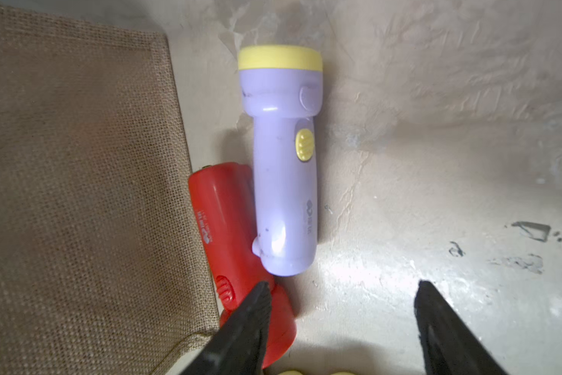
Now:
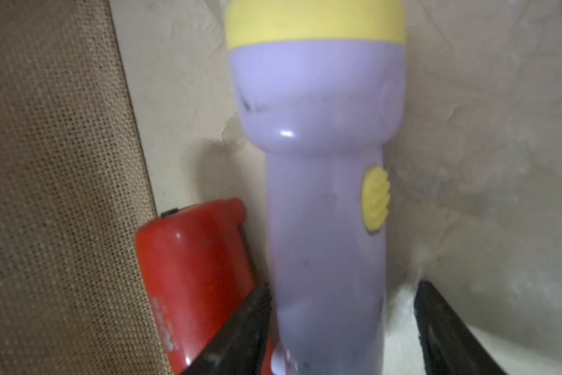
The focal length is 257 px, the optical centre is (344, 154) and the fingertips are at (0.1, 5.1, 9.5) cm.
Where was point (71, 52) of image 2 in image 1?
[147, 81]
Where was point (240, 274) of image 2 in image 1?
[248, 206]
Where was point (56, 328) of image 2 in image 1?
[136, 249]
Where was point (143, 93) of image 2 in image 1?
[188, 104]
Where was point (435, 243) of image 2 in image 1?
[358, 173]
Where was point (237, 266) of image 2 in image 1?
[245, 200]
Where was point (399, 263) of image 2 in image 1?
[341, 189]
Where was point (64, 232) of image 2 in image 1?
[141, 190]
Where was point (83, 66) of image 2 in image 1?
[153, 90]
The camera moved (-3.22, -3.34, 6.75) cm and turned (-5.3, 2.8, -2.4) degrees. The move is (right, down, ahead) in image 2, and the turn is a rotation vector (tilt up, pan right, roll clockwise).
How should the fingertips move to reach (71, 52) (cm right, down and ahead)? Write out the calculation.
Match in image 1: (147, 81)
Lens distortion: small
Corrected for the turn = (147, 81) rotated by (5.3, -2.8, 2.4) degrees = (123, 42)
Shift in x = 123 - 71 = 52 px
Pixels from centre = 123 - 344 = -221 px
Depth = (focal length × move right - pixels from centre × move ahead) / shift = (257 × (-3.22) - (-221) × 6.75) / 52 = (-827.54 - (-1491.75)) / 52 = 664.21 / 52 = 12.8 cm
Right of the camera ≈ -13.7 cm
Down from the camera ≈ -4.7 cm
From the fingertips = (right, down, depth) - fingertips = (-13.7, -4.7, 12.8) - (0.1, 5.1, 9.5) = (-13.8, -9.8, 3.3) cm
Would the fingertips close on that exact spot? no
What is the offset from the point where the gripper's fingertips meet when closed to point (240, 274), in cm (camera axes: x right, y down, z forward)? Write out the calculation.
Match in image 1: (248, 206)
Lens distortion: small
Corrected for the turn = (248, 206) rotated by (5.3, -2.8, 2.4) degrees = (233, 178)
Shift in y = 178 - 274 = -96 px
Pixels from centre = 178 - 154 = 24 px
Depth = (focal length × move down - pixels from centre × move ahead) / shift = (257 × (-3.34) - 24 × 6.75) / (-96) = (-858.38 - 162) / (-96) = -1020.38 / (-96) = 10.6 cm
Right of the camera ≈ -4.3 cm
Down from the camera ≈ 4.6 cm
From the fingertips = (right, down, depth) - fingertips = (-4.3, 4.6, 10.6) - (0.1, 5.1, 9.5) = (-4.4, -0.5, 1.1) cm
Would the fingertips close on that exact spot? maybe
